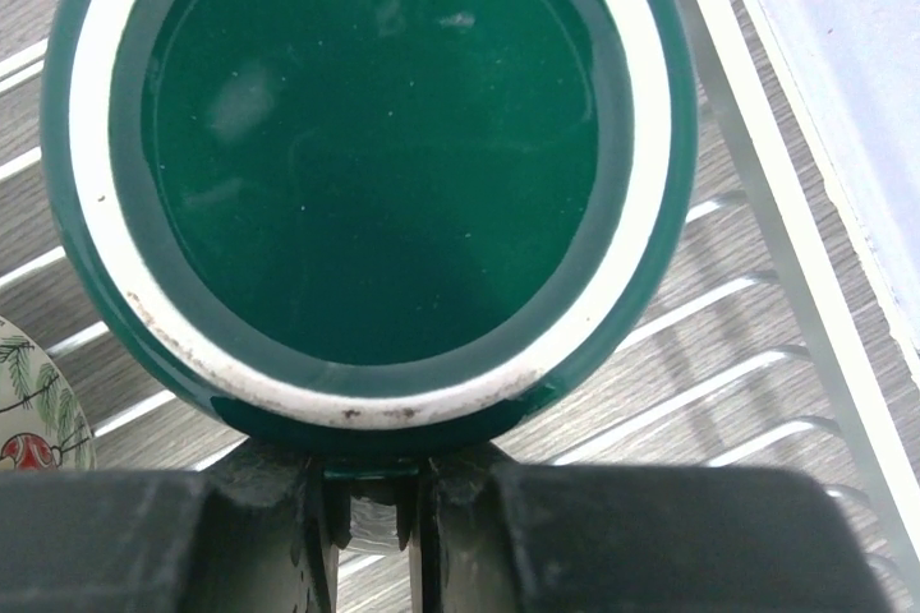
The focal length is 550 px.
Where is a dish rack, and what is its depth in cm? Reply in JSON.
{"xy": [766, 194], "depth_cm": 13.3}
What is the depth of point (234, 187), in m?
0.084
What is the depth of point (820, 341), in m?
0.137
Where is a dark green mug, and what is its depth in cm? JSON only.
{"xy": [371, 181], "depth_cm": 8.6}
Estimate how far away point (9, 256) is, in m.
0.189
